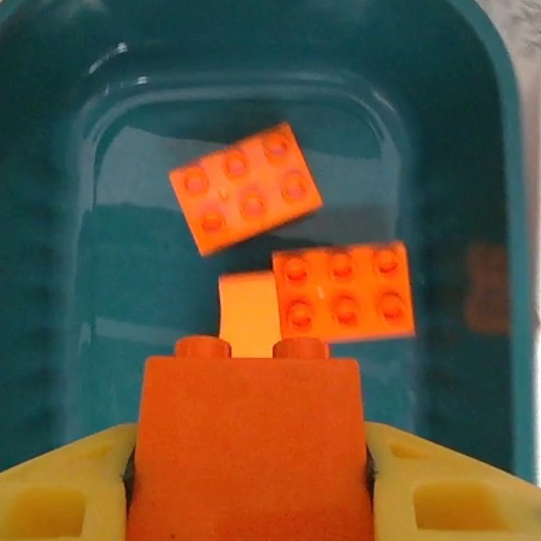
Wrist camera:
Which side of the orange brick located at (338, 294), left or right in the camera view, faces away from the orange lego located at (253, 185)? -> right
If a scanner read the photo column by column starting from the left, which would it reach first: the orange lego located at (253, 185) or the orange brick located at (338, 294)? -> the orange lego
